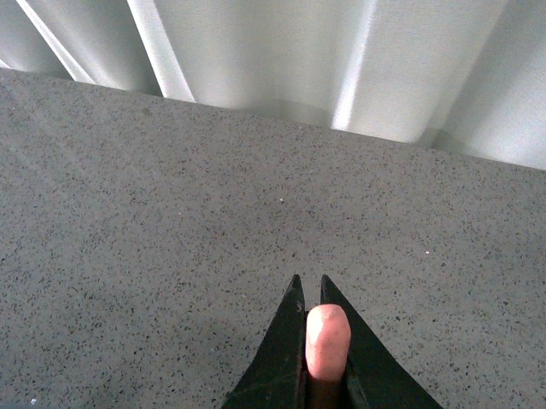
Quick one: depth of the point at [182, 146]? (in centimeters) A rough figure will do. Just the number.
36
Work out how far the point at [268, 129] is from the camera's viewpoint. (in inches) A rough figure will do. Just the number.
14
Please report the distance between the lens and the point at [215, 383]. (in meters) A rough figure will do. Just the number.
0.24
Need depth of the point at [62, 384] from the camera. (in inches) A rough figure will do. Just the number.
10
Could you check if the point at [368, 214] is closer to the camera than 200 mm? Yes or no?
no
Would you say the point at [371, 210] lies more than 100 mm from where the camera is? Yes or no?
yes
